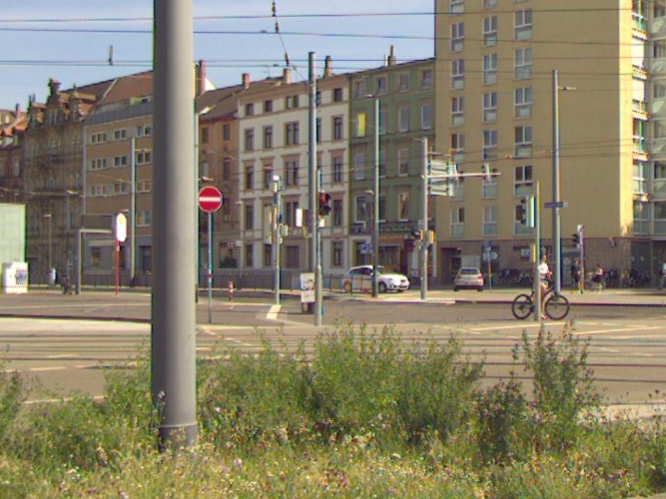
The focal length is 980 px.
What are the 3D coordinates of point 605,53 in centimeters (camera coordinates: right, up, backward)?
(1829, 1262, -6517)

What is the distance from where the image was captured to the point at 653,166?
6941 cm

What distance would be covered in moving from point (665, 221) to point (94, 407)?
64.7 metres

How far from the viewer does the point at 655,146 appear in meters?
67.6

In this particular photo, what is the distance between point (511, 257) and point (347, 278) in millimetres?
20683

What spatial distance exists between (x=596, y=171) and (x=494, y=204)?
8420mm

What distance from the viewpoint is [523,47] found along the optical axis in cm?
7006

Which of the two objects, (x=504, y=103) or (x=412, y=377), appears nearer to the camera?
(x=412, y=377)

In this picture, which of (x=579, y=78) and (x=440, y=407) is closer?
(x=440, y=407)

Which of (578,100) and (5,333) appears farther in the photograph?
(578,100)

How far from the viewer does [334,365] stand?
7.44 metres

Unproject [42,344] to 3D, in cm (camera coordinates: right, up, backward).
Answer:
(-487, -154, -1667)

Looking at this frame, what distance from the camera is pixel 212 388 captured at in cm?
728

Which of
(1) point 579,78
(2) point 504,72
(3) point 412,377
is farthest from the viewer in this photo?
(2) point 504,72

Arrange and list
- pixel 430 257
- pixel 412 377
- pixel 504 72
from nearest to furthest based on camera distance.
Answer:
pixel 412 377 < pixel 504 72 < pixel 430 257

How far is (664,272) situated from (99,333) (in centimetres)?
4814

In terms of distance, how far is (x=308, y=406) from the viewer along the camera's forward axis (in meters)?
7.65

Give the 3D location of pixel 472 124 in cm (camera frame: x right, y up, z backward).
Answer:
(1042, 894, -7283)

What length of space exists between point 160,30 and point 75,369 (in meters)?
7.64

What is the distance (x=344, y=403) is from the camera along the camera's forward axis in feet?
24.7

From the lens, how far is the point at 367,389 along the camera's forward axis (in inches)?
301

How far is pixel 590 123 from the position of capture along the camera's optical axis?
216 ft

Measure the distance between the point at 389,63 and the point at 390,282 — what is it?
30.3 metres
